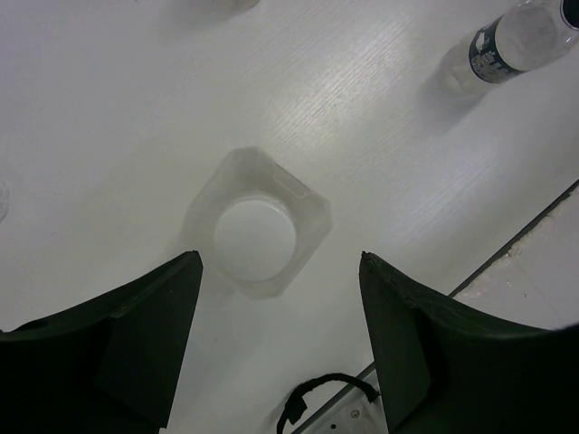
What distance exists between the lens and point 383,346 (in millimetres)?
115

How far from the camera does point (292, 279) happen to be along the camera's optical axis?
394mm

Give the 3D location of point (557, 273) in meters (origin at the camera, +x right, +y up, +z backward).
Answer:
(0.312, -0.066, -0.413)

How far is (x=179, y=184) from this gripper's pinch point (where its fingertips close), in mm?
257

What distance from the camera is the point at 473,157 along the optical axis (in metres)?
0.40

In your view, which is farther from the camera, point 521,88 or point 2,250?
point 521,88

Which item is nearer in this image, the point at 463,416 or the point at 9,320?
the point at 463,416

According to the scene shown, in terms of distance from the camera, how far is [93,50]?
13.96 inches

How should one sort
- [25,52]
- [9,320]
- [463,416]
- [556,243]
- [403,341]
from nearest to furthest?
[463,416] → [403,341] → [25,52] → [9,320] → [556,243]

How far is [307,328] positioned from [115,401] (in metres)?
0.34

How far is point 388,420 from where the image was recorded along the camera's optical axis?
0.360ft

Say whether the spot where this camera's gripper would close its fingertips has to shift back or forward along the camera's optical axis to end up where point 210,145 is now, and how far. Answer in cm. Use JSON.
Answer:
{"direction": "forward", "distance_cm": 22.4}

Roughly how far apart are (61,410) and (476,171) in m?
0.43

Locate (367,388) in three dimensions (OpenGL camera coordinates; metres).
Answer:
(0.087, -0.199, -0.409)

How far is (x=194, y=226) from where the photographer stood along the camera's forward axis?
14.95 inches

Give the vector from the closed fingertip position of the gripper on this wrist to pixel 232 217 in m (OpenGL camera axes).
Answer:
(-0.021, 0.018, -0.011)

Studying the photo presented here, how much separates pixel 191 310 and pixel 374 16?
367 mm

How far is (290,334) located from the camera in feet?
1.31

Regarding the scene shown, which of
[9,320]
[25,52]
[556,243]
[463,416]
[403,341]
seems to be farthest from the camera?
[556,243]

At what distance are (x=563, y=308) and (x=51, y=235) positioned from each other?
0.58 m

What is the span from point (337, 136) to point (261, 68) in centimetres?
10.8

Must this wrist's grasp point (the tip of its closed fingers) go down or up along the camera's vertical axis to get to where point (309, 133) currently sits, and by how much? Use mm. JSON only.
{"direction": "up", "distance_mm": 109}

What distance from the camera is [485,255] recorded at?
41.0 cm

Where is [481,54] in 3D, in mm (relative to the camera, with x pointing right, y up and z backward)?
(173, 149, -322)

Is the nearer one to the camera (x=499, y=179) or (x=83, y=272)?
(x=83, y=272)

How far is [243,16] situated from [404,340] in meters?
0.37

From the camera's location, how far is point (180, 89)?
36.5 cm
